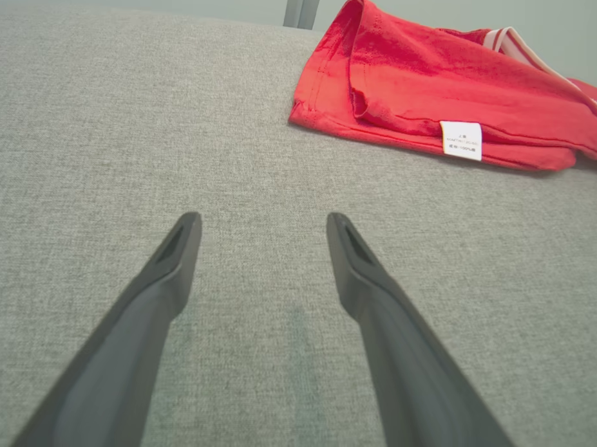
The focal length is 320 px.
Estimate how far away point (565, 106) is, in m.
0.225
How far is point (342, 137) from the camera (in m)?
0.209
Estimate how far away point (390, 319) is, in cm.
7.2
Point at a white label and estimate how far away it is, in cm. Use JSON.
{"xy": [462, 132], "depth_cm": 20.7}
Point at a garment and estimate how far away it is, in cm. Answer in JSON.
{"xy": [398, 76], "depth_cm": 25.2}
